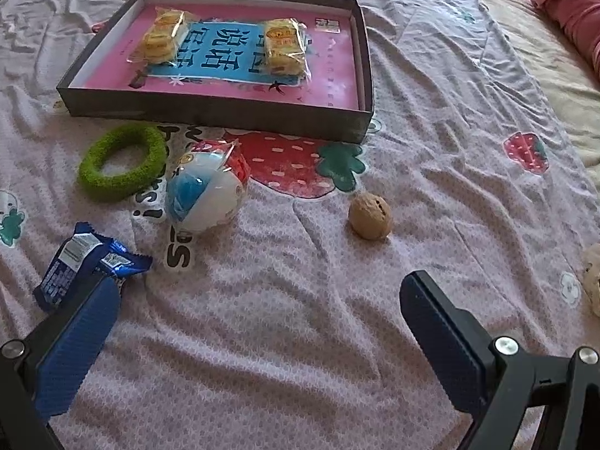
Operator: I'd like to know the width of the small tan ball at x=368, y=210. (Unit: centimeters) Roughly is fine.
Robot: Approx. 3cm.
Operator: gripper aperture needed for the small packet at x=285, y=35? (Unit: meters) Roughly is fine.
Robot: Approx. 0.04m.
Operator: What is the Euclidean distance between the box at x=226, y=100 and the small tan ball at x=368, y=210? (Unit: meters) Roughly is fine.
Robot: Approx. 0.14m.
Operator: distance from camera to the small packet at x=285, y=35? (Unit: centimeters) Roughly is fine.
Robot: Approx. 33cm.
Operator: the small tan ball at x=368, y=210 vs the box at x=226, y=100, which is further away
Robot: The box.
